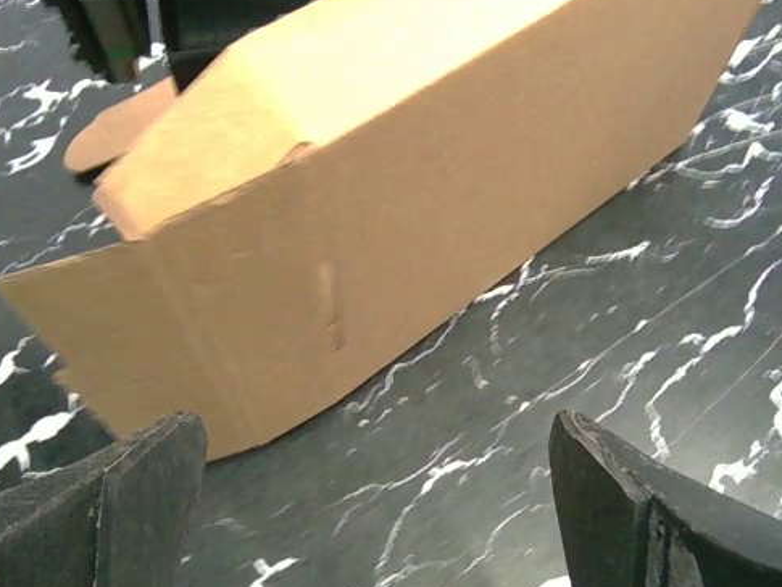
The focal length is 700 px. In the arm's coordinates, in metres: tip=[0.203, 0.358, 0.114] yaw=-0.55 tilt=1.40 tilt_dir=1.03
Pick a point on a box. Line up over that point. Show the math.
Box: at (416, 158)
Spot straight below the gripper: (394, 546)
Offset right in the picture ≈ 0.011 m
Offset up in the picture ≈ 0.065 m
Picture right, in the arm's axes = (cos(yaw), sin(yaw)) = (cos(-0.55), sin(-0.55)) = (0.853, -0.523)
Picture up, in the arm's axes = (-sin(yaw), cos(yaw)) = (0.523, 0.853)
Move = offset right × picture right + offset up × picture up = 0.011 × (0.853, -0.523) + 0.065 × (0.523, 0.853) = (0.043, 0.050) m
Goal = tip + move = (0.203, 0.358) + (0.043, 0.050) = (0.246, 0.408) m
Distance to move = √(0.043² + 0.050²) = 0.066 m
Lined up before the move (within 0.02 m)? 0.066 ≥ 0.02, so no
